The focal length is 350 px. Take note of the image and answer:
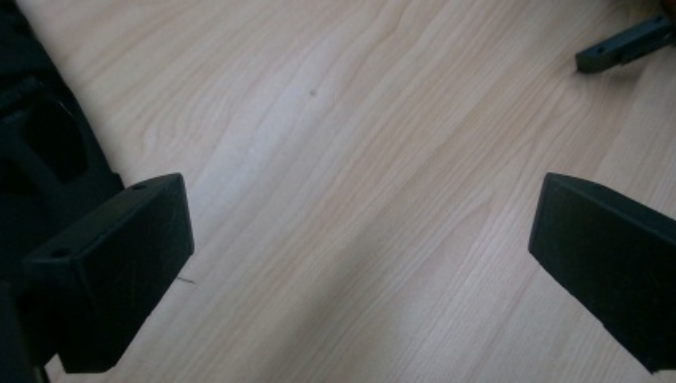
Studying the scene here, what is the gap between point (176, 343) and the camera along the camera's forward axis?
0.15 m

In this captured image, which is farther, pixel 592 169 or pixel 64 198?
pixel 592 169

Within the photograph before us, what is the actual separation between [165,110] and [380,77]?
0.12 m

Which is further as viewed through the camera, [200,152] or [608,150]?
[608,150]

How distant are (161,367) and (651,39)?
0.30m

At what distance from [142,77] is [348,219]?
0.14 m

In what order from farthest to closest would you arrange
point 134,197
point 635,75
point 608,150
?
point 635,75 → point 608,150 → point 134,197

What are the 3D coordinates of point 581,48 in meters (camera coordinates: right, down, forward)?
(0.162, -0.095, 0.228)

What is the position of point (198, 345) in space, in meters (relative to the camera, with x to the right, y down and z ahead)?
(-0.061, 0.067, 0.150)

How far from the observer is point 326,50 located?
209mm

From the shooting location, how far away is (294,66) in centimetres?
20.4

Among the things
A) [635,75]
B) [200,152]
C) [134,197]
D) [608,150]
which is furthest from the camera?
[635,75]

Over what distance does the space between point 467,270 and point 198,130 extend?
0.515ft

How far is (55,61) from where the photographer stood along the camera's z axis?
192 mm

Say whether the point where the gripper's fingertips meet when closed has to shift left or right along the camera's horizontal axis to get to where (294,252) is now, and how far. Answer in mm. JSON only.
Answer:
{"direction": "left", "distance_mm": 31}

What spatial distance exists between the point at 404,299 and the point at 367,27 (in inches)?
6.47

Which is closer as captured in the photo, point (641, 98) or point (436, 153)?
point (436, 153)

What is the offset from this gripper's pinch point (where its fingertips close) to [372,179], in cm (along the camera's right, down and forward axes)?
(0.8, -0.8, 7.1)

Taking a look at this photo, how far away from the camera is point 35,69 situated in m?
0.18

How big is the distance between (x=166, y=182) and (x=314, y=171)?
4.37 inches

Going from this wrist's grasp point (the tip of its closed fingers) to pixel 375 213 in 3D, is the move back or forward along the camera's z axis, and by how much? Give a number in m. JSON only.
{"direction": "forward", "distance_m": 0.065}

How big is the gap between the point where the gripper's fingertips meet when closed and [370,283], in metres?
0.07

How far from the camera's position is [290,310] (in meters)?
0.16

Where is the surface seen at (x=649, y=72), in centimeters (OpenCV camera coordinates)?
(20.4, -7.8, 22.6)

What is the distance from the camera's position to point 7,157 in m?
0.16

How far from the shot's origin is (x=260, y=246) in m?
0.17

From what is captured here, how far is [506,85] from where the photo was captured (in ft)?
0.69
